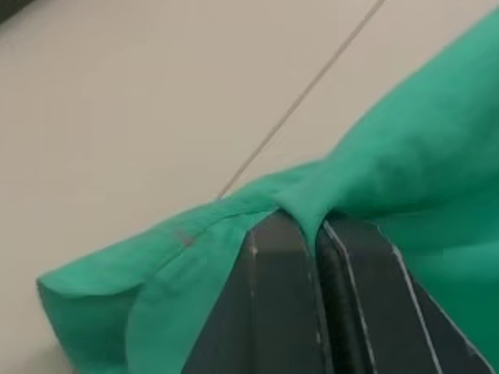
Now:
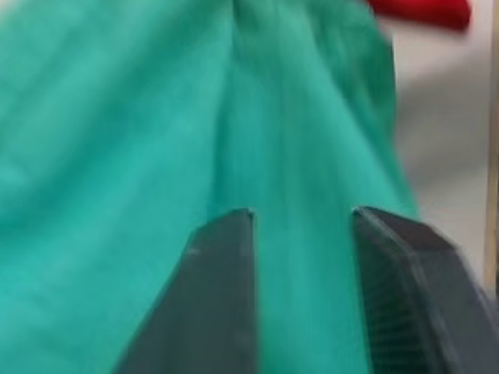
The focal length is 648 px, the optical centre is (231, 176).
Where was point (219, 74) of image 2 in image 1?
out of view
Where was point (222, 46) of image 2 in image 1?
out of view
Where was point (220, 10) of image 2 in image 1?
out of view
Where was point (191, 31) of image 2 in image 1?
out of view
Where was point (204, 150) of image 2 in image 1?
out of view
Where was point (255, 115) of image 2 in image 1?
out of view
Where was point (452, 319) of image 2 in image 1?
on the gripper
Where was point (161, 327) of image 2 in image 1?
on the gripper
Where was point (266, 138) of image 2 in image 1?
out of view
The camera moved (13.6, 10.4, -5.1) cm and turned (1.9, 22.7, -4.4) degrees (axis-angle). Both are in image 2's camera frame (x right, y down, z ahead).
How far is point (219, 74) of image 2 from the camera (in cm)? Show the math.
In image 1: out of view, so can't triangulate
Estimated depth ≈ 25.7 cm
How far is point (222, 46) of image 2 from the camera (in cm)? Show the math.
In image 1: out of view, so can't triangulate
Estimated depth ≈ 27.2 cm
